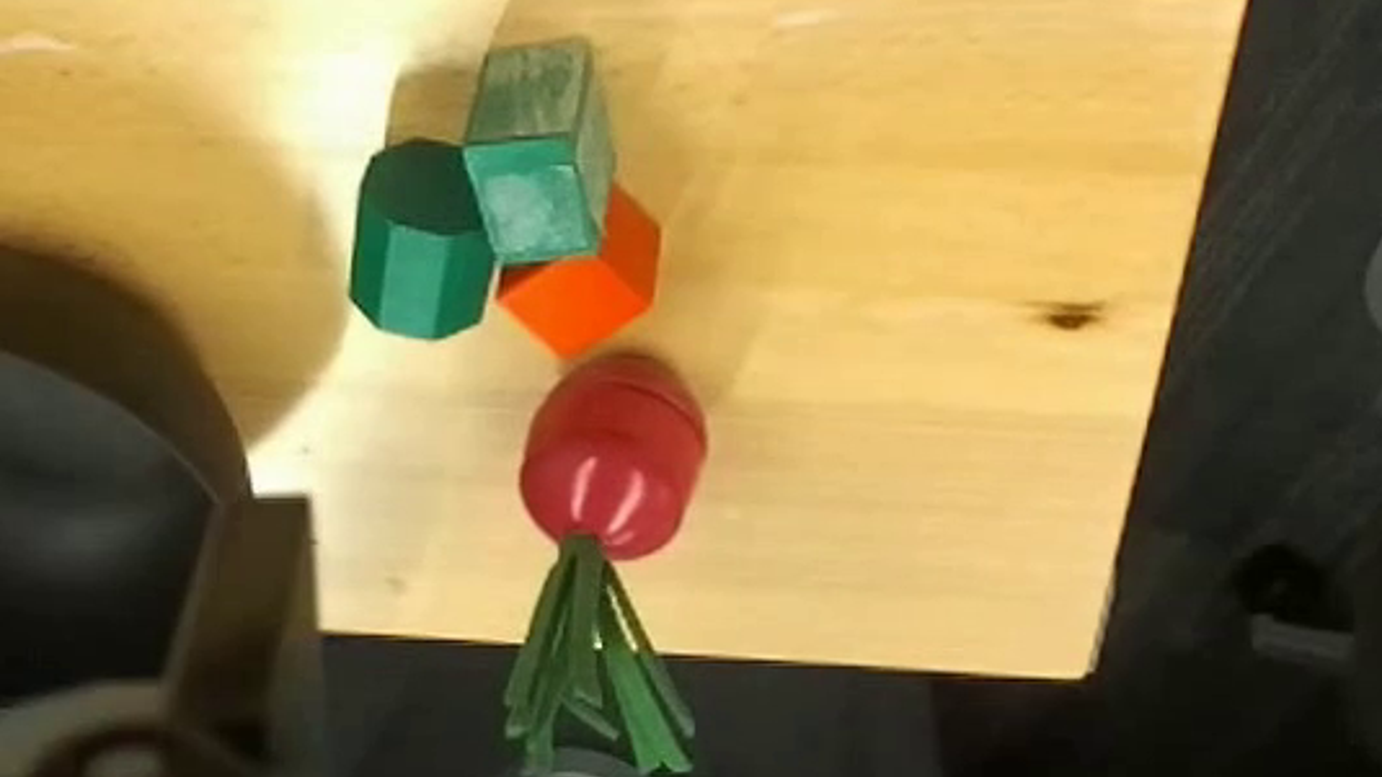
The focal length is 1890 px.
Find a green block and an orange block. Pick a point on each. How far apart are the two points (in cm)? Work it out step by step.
Green block: at (419, 241), depth ≈ 48.1 cm
Orange block: at (582, 274), depth ≈ 49.1 cm
Gap in the image plane ≈ 4.2 cm
Depth gap = 49.1 - 48.1 = 1.0 cm
Total distance = √(gap in the image plane² + depth gap²) = √(4.2² + 1.0²) = 4.3 cm
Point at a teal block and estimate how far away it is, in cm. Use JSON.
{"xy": [538, 145], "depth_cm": 45.0}
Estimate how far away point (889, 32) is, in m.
0.457
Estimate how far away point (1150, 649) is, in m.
1.782
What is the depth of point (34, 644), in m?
0.653
